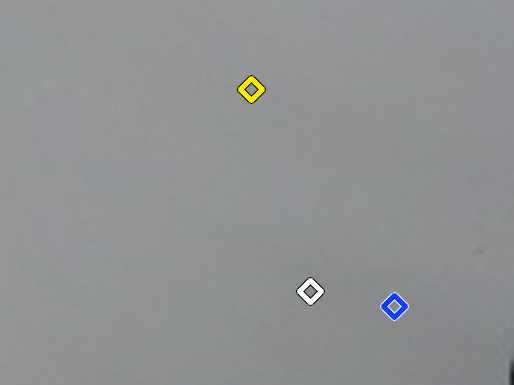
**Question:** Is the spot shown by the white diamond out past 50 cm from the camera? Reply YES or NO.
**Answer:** NO

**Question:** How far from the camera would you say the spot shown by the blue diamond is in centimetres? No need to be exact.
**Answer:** It's roughly 26 cm from the lens.

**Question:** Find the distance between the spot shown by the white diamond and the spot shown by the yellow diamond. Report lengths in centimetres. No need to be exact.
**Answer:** 11 cm or so.

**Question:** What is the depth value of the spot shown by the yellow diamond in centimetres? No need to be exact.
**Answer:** About 34 cm.

